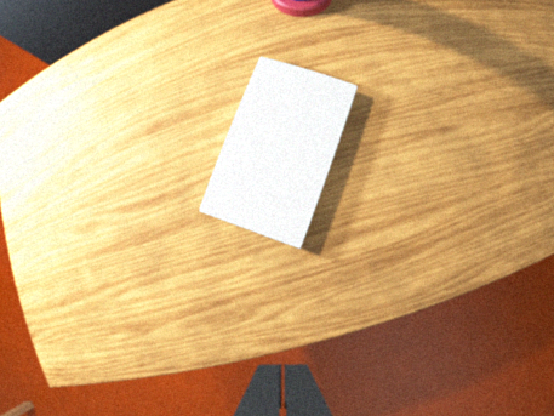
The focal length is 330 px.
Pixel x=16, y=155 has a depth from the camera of 43.9 cm.
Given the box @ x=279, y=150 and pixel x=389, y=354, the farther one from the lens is pixel x=389, y=354.
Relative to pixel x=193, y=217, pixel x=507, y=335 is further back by 69.0 cm.
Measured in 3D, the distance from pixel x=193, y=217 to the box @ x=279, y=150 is 13.6 cm.
